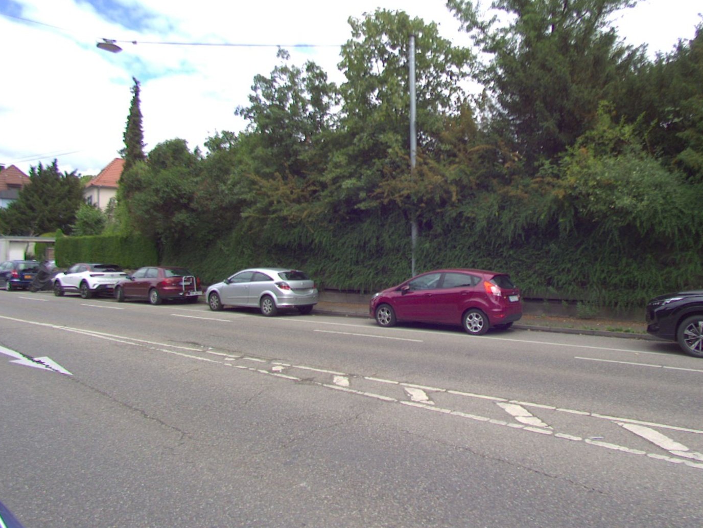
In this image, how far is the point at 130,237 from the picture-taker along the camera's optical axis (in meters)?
27.4

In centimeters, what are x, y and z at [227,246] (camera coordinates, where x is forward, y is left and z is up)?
(2248, 530, 75)

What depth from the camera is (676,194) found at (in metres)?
10.8

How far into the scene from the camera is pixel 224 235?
899 inches

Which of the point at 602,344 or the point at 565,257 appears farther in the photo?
the point at 565,257

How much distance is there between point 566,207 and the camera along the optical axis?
40.5 ft

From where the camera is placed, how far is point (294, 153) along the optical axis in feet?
62.6

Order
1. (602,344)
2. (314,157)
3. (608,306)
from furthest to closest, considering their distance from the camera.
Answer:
1. (314,157)
2. (608,306)
3. (602,344)

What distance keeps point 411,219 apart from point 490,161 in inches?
120

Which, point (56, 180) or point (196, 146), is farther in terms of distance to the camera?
point (56, 180)

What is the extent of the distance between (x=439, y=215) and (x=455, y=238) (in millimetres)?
832

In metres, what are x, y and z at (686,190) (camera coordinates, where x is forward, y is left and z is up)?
(10.97, -7.63, 1.62)

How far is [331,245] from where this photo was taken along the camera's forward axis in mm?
17929

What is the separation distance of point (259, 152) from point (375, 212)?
5.31 metres

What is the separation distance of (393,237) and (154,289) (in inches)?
369

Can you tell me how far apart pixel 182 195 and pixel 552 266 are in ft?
49.8

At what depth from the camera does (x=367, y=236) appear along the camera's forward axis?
1671 centimetres

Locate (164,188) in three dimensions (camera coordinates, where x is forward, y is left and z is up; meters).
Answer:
(21.36, 7.49, 2.98)

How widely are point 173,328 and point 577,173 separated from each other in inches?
405

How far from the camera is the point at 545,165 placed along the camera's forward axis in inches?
547

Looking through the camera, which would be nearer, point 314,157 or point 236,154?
point 314,157

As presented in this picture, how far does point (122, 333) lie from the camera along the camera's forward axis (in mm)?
11432

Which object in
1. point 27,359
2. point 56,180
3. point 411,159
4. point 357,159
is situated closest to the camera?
point 27,359
